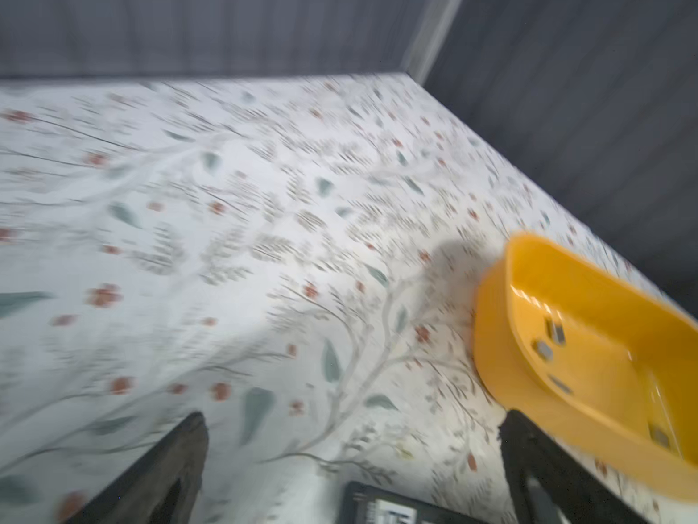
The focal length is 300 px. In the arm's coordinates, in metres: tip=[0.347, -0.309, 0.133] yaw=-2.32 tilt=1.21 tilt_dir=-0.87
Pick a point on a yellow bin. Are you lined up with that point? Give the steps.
Yellow bin: at (589, 355)
Spot straight below the gripper: (291, 482)
Offset right in the picture ≈ 0.298 m
Offset up in the picture ≈ 0.108 m
Picture right, in the arm's axes = (cos(yaw), sin(yaw)) = (cos(-2.32), sin(-2.32)) = (-0.681, -0.732)
Picture up, in the arm's axes = (-sin(yaw), cos(yaw)) = (0.732, -0.681)
Move = offset right × picture right + offset up × picture up = 0.298 × (-0.681, -0.732) + 0.108 × (0.732, -0.681) = (-0.124, -0.292) m
Target = tip + move = (0.347, -0.309) + (-0.124, -0.292) = (0.223, -0.601) m
Distance to move = √((-0.124)² + (-0.292)²) = 0.317 m
Lined up (within 0.02 m)? 0.317 ≥ 0.02, so no
